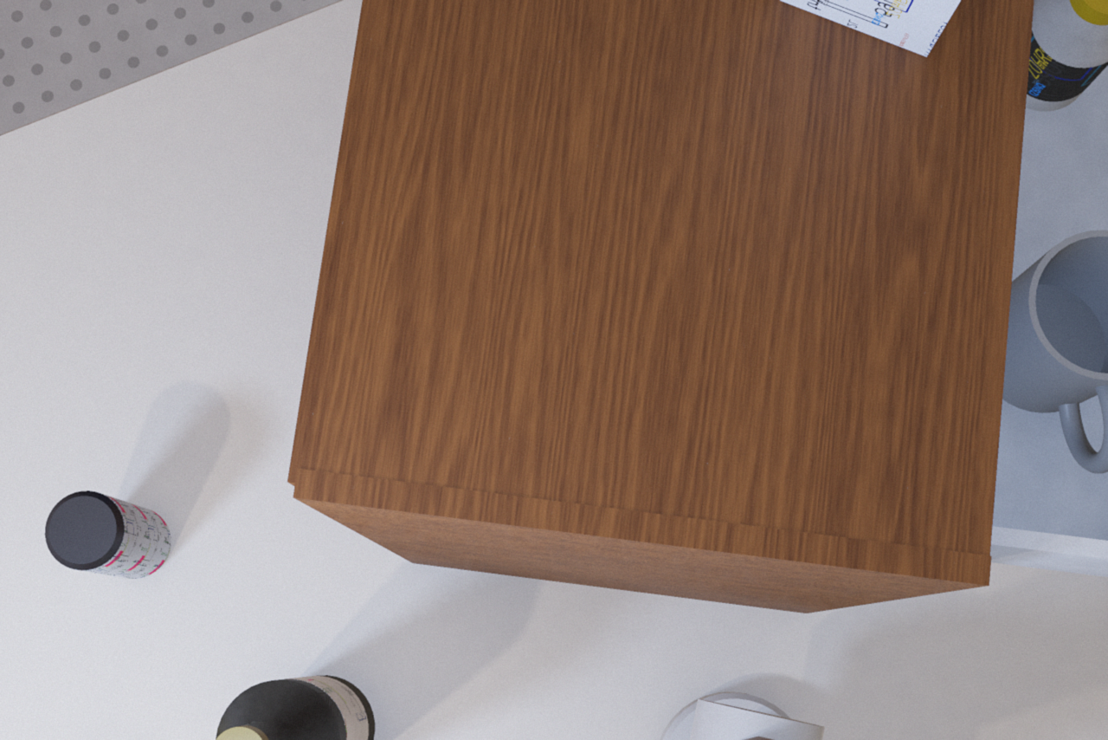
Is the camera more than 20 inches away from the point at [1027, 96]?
yes
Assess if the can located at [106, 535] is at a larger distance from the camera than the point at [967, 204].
yes
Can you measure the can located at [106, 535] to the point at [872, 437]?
22.8 inches
